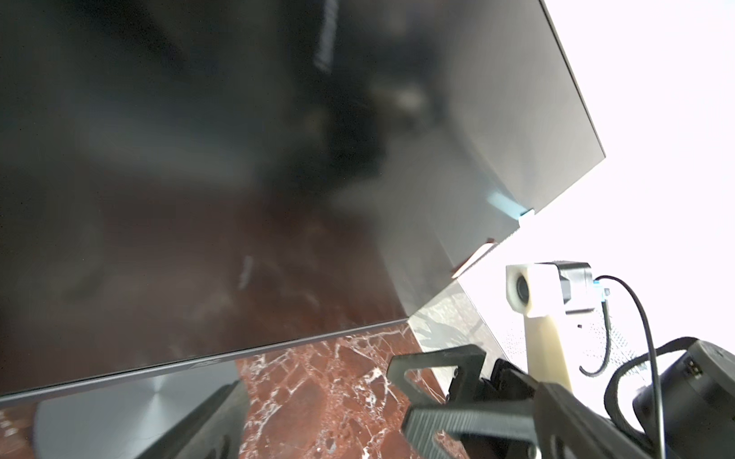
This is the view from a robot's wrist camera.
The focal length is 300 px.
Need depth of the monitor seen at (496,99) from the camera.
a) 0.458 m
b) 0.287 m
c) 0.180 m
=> c) 0.180 m
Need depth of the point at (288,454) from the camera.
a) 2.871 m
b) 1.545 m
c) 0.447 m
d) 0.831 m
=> c) 0.447 m
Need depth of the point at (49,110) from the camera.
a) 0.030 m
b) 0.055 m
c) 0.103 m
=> c) 0.103 m
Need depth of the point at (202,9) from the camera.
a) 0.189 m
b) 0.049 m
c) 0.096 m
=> c) 0.096 m
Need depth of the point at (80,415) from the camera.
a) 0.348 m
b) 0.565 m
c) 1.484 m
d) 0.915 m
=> a) 0.348 m
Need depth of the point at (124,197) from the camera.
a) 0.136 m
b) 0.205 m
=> a) 0.136 m
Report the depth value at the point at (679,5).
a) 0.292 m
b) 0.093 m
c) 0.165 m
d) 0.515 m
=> d) 0.515 m
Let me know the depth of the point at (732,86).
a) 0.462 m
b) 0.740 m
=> a) 0.462 m
